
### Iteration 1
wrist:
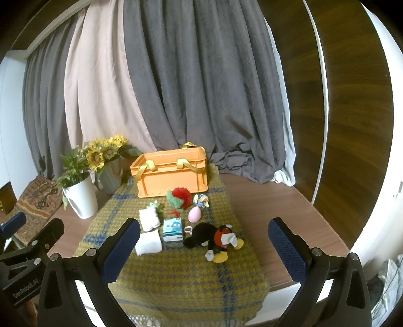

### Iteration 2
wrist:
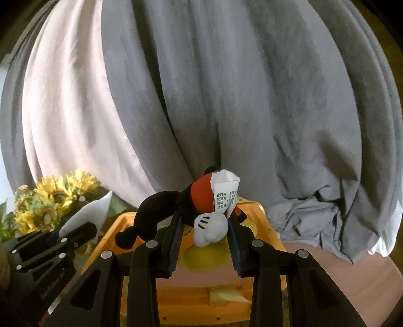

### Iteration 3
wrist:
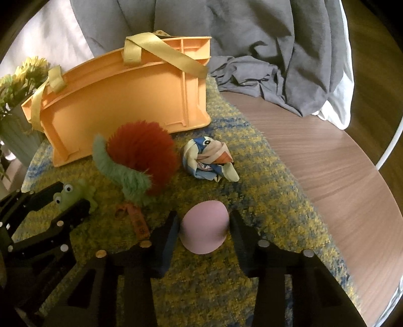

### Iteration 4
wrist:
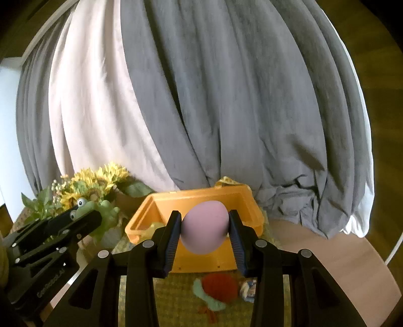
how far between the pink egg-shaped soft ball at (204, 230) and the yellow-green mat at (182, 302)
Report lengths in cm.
27.4 centimetres
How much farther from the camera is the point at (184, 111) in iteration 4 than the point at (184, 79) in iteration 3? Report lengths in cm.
23.6 centimetres
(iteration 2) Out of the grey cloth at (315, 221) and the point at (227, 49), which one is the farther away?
the grey cloth at (315, 221)
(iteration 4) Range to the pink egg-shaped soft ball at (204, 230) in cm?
10.4 centimetres
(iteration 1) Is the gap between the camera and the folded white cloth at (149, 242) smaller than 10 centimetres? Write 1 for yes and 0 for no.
0
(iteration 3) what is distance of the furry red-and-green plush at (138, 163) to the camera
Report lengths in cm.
11.7 centimetres
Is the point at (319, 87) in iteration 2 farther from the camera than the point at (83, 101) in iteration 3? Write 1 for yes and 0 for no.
1
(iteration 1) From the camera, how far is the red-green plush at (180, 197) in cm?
49.8 centimetres
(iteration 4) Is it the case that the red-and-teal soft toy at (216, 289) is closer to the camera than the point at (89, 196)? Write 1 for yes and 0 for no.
1
